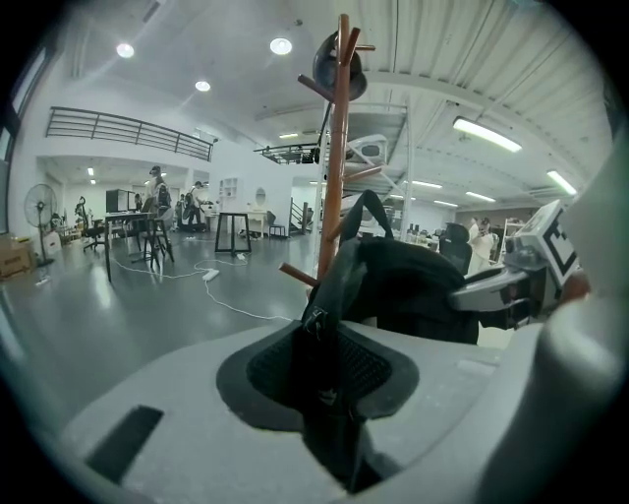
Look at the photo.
Check if point <297, 183> is closer to camera than point <416, 158>. no
What's the depth to point <365, 117>? Reply in plain English. 0.85 metres from the camera.
Report the depth value at point <242, 254>. Reply in plain English. Estimated at 2.49 metres.
How far apart, point to point, are point <210, 237> and point <297, 183>? Reply in plain English. Roughly 3.75 metres in a straight line.
Which would the camera see as farther away: point <195, 325> or point <210, 237>? Reply in plain English. Point <210, 237> is deeper.
Can you estimate how far point <365, 117> is from point <195, 325>? Reply in plain English. Roughly 1.97 metres in a straight line.
depth of point <188, 255>
Reply in plain English. 2.09 metres or so.
